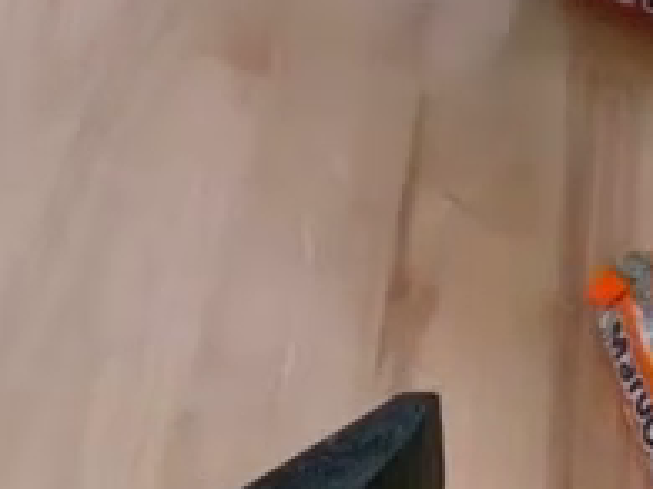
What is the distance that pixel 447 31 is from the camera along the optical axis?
0.366m

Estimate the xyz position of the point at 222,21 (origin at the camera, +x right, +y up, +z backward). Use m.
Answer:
(-0.030, 0.070, -0.365)

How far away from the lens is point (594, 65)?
360mm

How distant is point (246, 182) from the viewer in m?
0.329

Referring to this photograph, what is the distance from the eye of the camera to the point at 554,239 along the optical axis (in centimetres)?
31.9

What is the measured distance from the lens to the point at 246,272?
31.2cm

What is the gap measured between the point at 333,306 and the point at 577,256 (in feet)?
0.238

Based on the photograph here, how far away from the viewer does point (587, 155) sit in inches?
13.29

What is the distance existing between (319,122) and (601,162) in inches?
3.44

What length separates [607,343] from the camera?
0.944ft

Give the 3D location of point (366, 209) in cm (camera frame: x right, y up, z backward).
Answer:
(1.3, 1.0, -32.4)

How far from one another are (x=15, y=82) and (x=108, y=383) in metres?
0.105

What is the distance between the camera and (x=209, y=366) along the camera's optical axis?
0.967 ft

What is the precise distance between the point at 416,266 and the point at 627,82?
0.347 ft

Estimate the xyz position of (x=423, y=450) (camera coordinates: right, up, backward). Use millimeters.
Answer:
(9, -18, -97)

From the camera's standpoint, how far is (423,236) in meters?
0.319

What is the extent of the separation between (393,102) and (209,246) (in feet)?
0.247

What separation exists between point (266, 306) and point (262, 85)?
0.260ft
